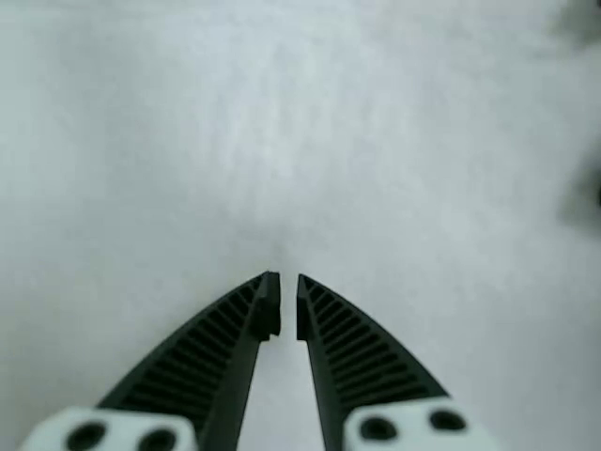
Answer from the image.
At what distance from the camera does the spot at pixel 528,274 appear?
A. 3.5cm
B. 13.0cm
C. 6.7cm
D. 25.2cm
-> B. 13.0cm
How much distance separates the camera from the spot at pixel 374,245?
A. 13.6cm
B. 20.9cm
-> A. 13.6cm
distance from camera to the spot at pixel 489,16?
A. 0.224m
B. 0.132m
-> B. 0.132m
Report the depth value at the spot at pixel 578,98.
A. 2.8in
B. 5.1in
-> B. 5.1in
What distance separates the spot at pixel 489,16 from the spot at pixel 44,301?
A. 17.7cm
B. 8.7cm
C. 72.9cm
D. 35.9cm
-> A. 17.7cm
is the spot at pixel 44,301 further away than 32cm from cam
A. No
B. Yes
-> A. No
